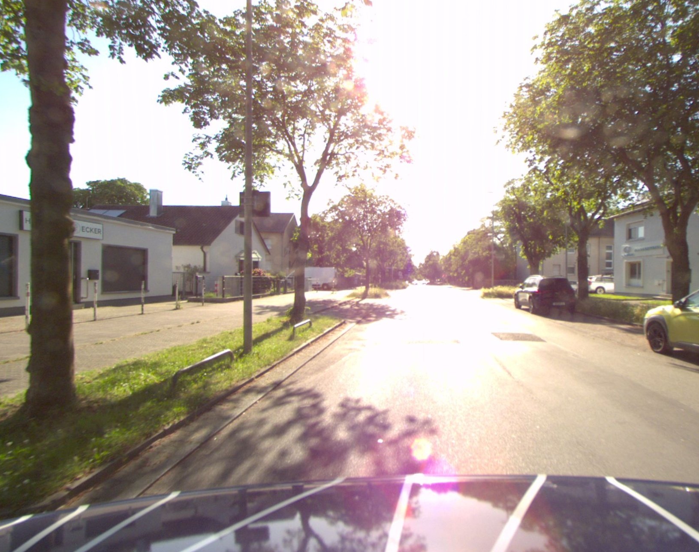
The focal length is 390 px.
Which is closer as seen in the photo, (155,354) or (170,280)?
(155,354)

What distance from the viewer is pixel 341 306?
824 inches

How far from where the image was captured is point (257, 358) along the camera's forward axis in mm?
7518

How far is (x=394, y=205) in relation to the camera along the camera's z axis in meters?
28.4

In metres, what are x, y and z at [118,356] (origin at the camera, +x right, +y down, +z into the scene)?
(-4.29, 1.53, 8.21)

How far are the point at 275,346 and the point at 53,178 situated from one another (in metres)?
5.40

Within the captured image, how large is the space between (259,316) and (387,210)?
1636 centimetres

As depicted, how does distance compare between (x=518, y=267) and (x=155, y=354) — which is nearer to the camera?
(x=155, y=354)

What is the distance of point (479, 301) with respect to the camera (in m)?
24.1

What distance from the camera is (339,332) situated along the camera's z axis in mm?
11796

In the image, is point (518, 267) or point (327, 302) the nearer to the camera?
point (327, 302)

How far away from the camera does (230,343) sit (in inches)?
360

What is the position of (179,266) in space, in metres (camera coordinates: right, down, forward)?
(-9.58, -0.53, 24.56)

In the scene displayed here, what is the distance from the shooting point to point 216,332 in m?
11.3

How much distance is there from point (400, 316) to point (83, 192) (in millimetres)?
69301

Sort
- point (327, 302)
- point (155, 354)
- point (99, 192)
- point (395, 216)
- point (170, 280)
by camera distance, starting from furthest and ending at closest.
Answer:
point (99, 192), point (395, 216), point (327, 302), point (170, 280), point (155, 354)

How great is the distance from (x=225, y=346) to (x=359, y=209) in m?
18.3

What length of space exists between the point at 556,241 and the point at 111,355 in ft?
80.3

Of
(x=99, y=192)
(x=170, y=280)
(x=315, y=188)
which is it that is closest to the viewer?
(x=315, y=188)

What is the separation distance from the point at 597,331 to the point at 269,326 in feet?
32.7

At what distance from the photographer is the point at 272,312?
16548 mm

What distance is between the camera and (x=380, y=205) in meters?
26.5

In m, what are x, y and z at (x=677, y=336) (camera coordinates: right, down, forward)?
(6.41, 1.18, 6.70)
